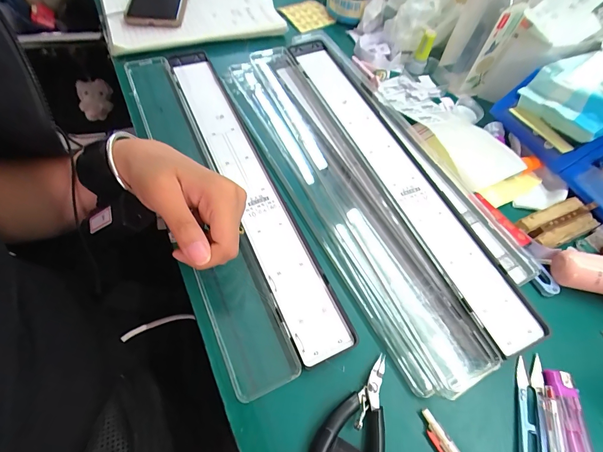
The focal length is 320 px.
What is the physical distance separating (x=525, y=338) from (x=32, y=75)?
1.487 ft

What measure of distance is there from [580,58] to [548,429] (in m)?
0.433

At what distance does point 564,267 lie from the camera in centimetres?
32.9

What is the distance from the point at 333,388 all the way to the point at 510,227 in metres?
0.257

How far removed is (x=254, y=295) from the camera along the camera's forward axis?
0.306 m

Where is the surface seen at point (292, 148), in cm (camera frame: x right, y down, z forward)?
(-1.1, -9.2, 38.4)

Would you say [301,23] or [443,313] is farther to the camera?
[301,23]

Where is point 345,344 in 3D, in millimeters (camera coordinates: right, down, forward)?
(39, 104, 286)

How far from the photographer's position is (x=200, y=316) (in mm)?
287

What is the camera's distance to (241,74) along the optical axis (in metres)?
0.424

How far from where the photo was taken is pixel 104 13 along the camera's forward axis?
0.472 meters

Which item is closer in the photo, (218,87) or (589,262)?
(589,262)

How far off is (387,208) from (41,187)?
335mm

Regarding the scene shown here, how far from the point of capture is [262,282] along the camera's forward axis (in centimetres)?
30.7

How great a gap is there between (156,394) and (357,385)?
21.0cm

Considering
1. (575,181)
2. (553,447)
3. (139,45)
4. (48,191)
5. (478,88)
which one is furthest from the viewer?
(478,88)

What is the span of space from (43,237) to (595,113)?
594 millimetres

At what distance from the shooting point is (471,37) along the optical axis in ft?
1.680

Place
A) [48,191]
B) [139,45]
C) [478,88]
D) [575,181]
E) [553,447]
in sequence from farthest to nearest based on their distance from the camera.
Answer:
[478,88] > [139,45] > [575,181] > [48,191] > [553,447]

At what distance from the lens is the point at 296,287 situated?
310 mm

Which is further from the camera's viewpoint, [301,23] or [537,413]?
[301,23]

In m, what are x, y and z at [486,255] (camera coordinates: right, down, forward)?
(0.181, 0.029, 0.319)

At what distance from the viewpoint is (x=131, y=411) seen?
1.018 ft
